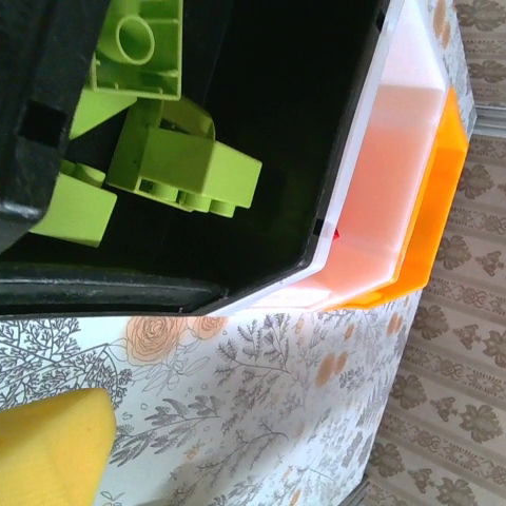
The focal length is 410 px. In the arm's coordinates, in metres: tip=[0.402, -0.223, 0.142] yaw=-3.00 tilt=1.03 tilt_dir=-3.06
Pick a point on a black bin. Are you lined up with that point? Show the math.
Black bin: at (127, 295)
Going straight down, the gripper lands at: (93, 300)
Gap right in the image ≈ 0.012 m
Gap up in the image ≈ -0.006 m
Image right, in the arm's axes = (cos(yaw), sin(yaw)) = (cos(-3.00), sin(-3.00)) = (-0.990, -0.141)
Image up, in the arm's axes = (-sin(yaw), cos(yaw)) = (0.141, -0.990)
Move = gap right × image right + gap up × image up = 0.012 × (-0.990, -0.141) + (-0.006) × (0.141, -0.990) = (-0.013, 0.004) m
Goal = tip + move = (0.402, -0.223) + (-0.013, 0.004) = (0.389, -0.219) m
Length of the move = √((-0.013)² + 0.004²) = 0.014 m
Lined up (within 0.02 m)? 0.014 < 0.02, so yes
